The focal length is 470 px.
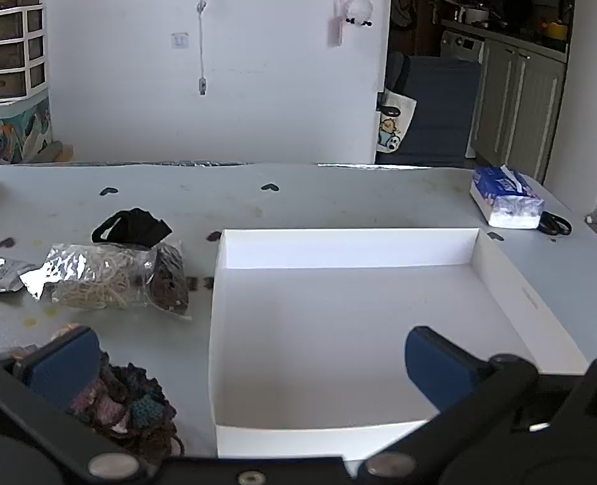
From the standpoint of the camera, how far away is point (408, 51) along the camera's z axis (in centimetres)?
348.8

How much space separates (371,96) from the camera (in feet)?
5.177

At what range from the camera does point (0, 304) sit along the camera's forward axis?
444 millimetres

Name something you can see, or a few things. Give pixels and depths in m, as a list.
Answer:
- tissue pack (503, 195): 0.654 m

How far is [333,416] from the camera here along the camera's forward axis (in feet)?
1.219

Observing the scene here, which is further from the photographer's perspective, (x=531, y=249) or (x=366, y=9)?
(x=366, y=9)

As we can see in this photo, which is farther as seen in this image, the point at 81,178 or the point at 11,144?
the point at 11,144

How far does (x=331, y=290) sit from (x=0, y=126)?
118.3 cm

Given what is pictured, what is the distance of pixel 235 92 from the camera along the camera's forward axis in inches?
59.72

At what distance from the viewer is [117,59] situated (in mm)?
1412

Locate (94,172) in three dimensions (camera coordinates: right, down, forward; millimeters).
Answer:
(-355, -119, 765)

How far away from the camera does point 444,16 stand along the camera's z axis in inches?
128.82

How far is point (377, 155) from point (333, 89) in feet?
1.061

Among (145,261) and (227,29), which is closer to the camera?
(145,261)

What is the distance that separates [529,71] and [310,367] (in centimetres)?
245.0

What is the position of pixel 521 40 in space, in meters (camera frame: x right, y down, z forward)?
(1.275, -1.098, 2.261)

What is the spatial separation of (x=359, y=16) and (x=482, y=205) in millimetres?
955

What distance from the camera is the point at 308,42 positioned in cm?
145.6
